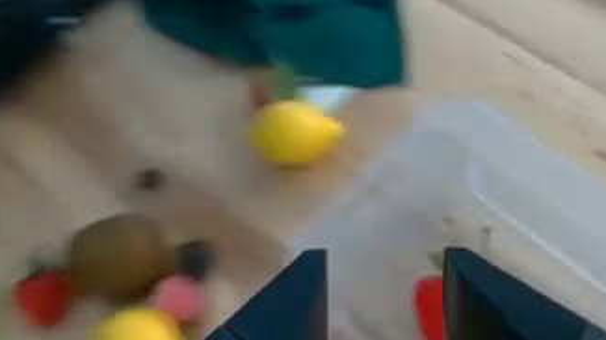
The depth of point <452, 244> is 380 mm.
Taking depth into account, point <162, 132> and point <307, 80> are 118 mm apart.
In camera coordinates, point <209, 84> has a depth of 482 mm.
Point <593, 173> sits 385 mm from the camera.
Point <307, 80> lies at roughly 465 mm from the camera.
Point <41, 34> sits 524 mm from the camera.
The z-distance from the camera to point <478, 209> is 389 mm.
